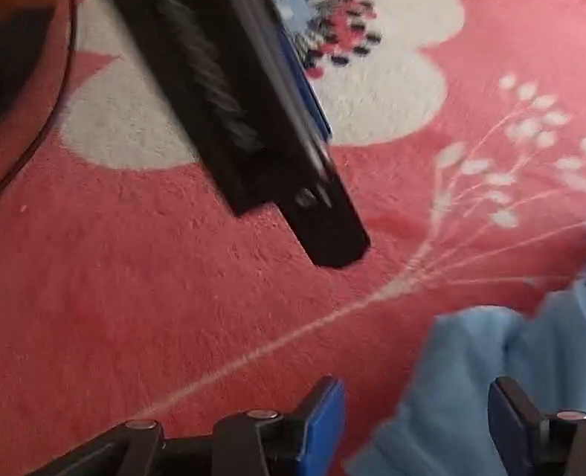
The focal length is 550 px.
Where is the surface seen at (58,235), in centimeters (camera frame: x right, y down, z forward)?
(-10.6, -0.3, 23.8)

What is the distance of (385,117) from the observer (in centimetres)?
29.8

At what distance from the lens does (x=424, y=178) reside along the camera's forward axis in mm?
283

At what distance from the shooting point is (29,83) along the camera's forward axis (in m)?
0.283

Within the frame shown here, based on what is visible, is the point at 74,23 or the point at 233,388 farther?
the point at 74,23

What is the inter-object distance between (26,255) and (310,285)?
128 mm

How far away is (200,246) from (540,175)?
0.185 meters

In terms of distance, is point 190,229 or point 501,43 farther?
point 501,43

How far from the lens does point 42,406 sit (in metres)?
0.198

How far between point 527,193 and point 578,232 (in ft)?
0.113

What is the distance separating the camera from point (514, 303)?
0.253 m

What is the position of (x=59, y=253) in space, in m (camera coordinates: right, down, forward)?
(-0.103, 0.005, 0.234)

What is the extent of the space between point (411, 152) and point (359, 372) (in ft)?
0.409

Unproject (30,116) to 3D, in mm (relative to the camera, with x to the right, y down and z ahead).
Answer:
(-141, -65, 272)

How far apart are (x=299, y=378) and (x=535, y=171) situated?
176mm

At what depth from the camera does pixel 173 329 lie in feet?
0.731

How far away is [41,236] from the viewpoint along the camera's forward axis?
237 millimetres

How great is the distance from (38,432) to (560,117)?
321mm

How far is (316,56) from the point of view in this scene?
12.40 inches

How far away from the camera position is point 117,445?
89 millimetres

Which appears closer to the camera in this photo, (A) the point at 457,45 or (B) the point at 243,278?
(B) the point at 243,278
